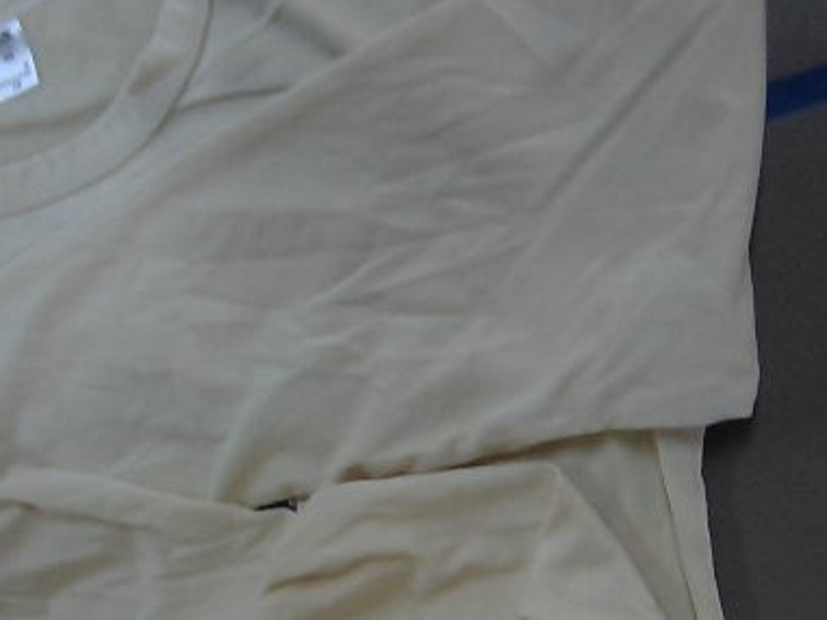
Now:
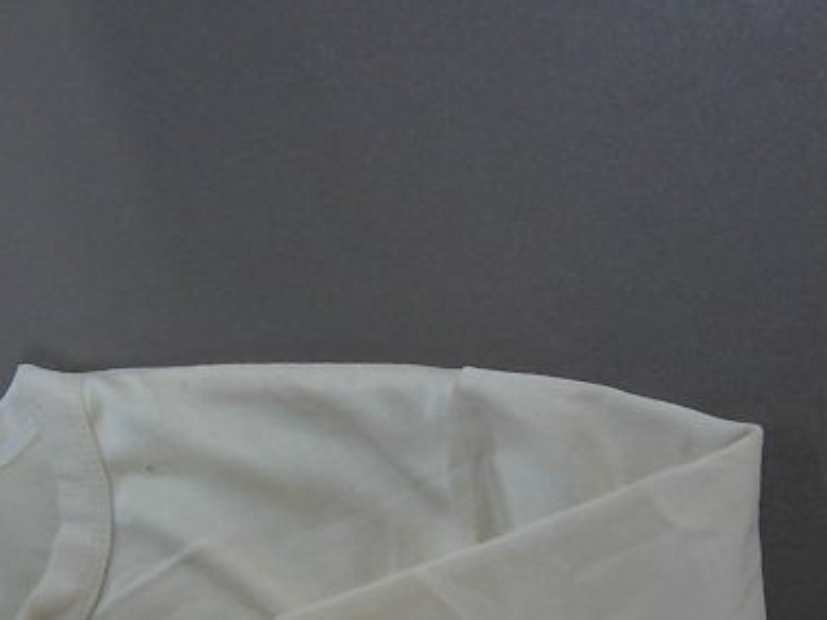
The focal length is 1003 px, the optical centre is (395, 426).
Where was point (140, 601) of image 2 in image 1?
[232, 59]
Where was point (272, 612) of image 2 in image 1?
[346, 49]
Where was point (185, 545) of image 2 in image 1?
[273, 0]
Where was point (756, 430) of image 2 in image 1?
out of view
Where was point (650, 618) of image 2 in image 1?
[669, 11]
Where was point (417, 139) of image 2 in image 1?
out of view
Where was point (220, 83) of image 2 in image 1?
out of view
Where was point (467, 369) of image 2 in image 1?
out of view
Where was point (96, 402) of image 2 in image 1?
out of view
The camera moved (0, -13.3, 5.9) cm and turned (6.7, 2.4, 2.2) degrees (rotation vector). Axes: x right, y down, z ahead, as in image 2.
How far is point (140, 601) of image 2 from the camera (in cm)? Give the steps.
Same point in image 1: (232, 59)
Lens distortion: small
With the camera's turn undone = (232, 59) rotated by (-6.7, -2.4, -2.2) degrees = (183, 192)
Disparity in y = 192 - 601 = -409 px
Pixels from centre = 192 - 426 = -234 px
Depth = (focal length * move down - pixels from centre * move ahead) / disparity = (1003 * (-13.3) - (-234) * 5.9) / (-409) = (-13339.9 - (-1380.6)) / (-409) = -11959.3 / (-409) = 29.2 cm
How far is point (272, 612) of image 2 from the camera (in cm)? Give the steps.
Same point in image 1: (346, 49)
Lens distortion: small
With the camera's turn undone = (346, 49) rotated by (-6.7, -2.4, -2.2) degrees = (294, 180)
Disparity in y = 180 - 612 = -432 px
Pixels from centre = 180 - 426 = -246 px
Depth = (focal length * move down - pixels from centre * move ahead) / disparity = (1003 * (-13.3) - (-246) * 5.9) / (-432) = (-13339.9 - (-1451.4)) / (-432) = -11888.5 / (-432) = 27.5 cm
